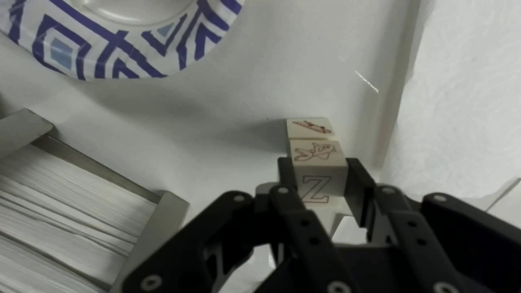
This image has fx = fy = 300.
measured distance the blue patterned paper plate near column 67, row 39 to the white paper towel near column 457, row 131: 24.2 centimeters
